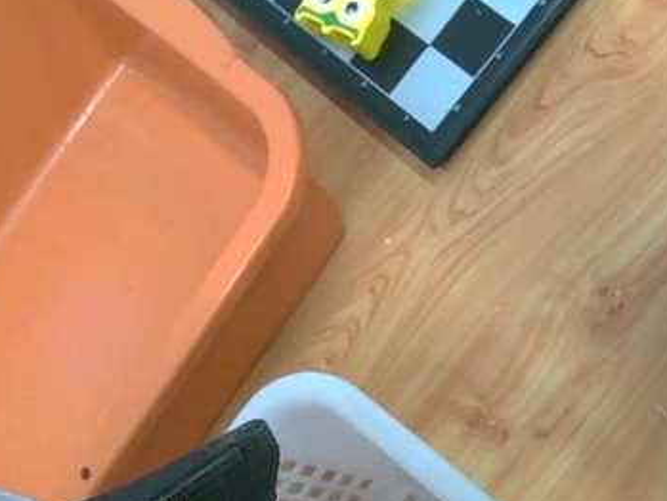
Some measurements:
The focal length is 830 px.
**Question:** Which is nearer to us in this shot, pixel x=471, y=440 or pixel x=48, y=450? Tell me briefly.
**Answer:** pixel x=471, y=440

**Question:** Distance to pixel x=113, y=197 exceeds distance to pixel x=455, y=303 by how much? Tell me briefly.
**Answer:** Depth difference is 13.2 centimetres.

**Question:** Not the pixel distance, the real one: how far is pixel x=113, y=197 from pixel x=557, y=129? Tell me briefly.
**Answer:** Best guess: 28.9 centimetres.

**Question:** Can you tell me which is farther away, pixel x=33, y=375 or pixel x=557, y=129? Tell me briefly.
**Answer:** Pixel x=33, y=375 is further away.

